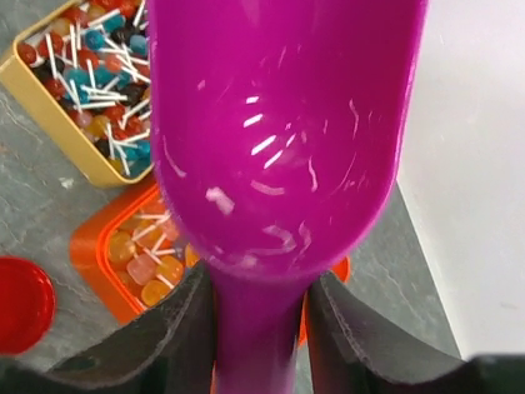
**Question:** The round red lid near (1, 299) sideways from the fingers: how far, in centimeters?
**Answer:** Left by 17.0 cm.

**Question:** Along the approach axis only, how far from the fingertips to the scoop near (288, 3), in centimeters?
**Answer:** 2.3 cm.

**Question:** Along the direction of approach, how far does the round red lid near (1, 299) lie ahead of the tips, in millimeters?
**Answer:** 76 mm.

